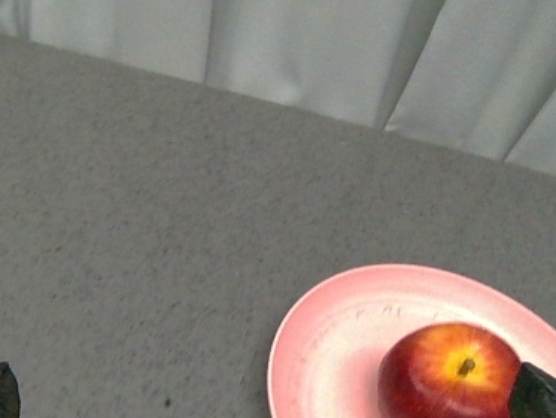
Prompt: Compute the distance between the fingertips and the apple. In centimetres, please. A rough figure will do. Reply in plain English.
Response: From the end effector fingertips to the apple it is 25 centimeters.

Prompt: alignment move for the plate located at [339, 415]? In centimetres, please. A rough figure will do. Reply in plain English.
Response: Depth aside, aligning with the plate needs a move of 8 centimeters to the right and 20 centimeters down.

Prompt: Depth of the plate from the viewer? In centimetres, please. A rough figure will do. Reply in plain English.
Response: Along the camera's viewing axis, the plate is 38 centimeters out.

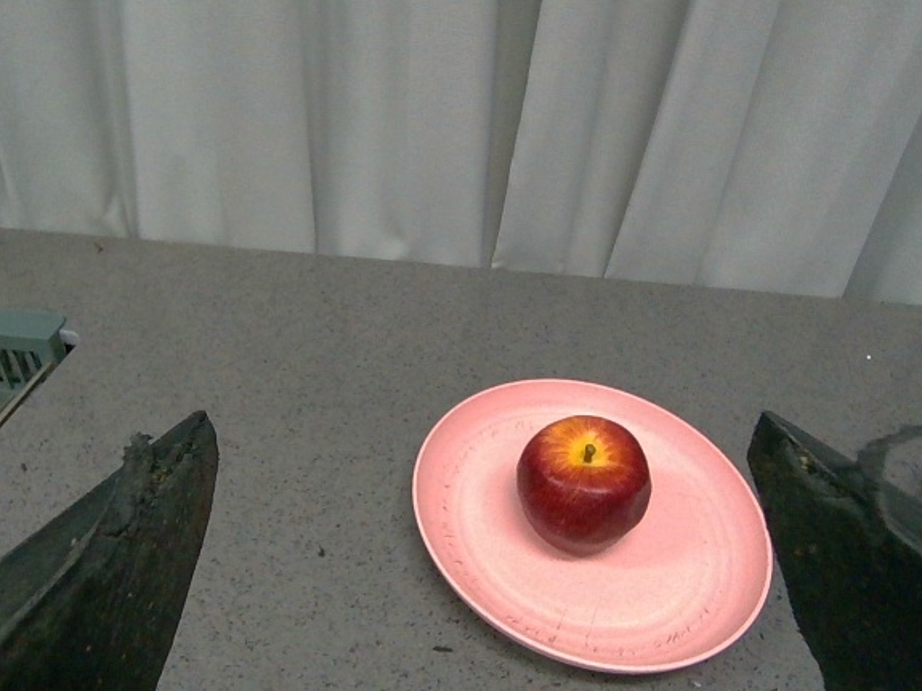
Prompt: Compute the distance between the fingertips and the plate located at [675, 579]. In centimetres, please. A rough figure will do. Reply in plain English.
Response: From the end effector fingertips to the plate located at [675, 579] it is 36 centimeters.

